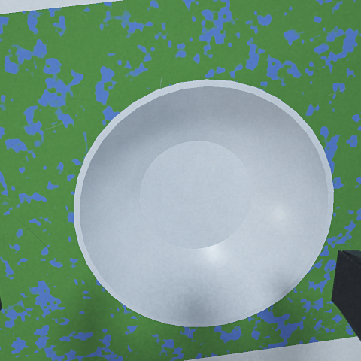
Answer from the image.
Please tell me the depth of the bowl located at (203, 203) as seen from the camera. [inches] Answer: Depth: 7.0 inches.
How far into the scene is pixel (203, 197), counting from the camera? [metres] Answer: 0.178 metres.
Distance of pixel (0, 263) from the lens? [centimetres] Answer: Its depth is about 18.0 centimetres.
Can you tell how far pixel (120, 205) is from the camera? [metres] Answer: Around 0.164 metres.
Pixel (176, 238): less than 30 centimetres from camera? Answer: yes
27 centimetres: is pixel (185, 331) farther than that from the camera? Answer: no
